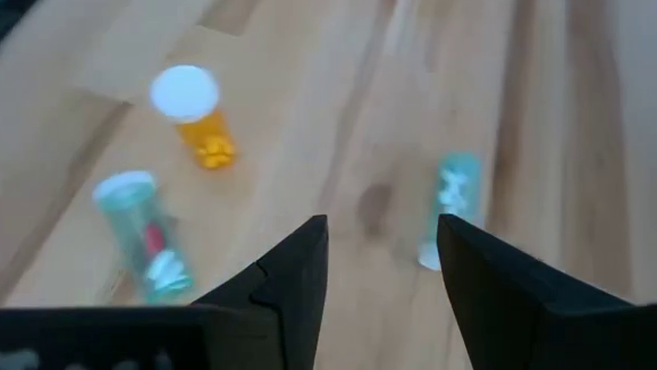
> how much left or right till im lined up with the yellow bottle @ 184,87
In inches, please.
left 3.3
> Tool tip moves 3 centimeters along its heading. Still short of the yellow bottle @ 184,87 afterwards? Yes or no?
yes
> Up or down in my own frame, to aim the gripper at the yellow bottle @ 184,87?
up
